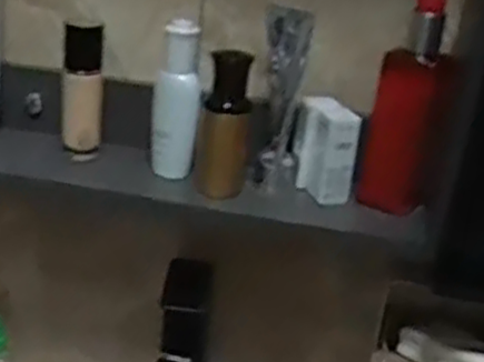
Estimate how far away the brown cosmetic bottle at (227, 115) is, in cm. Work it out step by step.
Edge pixels: (232, 50), (216, 199)
True span ~ 11.8 cm
Span in the image = sqrt((232 - 216)**2 + (199 - 50)**2) = 150 px
Focal length ~ 820 px
Distance = focal length * true span / span in the image = 820 * 11.8 / 150 = 64.5 cm
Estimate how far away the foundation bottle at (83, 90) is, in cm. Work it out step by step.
Edge pixels: (83, 21), (81, 161)
True span ~ 12.0 cm
Span in the image = sqrt((83 - 81)**2 + (161 - 21)**2) = 140 px
Distance = focal length * true span / span in the image = 820 * 12.0 / 140 = 70.3 cm
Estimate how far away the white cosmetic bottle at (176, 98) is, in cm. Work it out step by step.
Edge pixels: (183, 18), (169, 180)
True span ~ 13.2 cm
Span in the image = sqrt((183 - 169)**2 + (180 - 18)**2) = 163 px
Distance = focal length * true span / span in the image = 820 * 13.2 / 163 = 66.4 cm
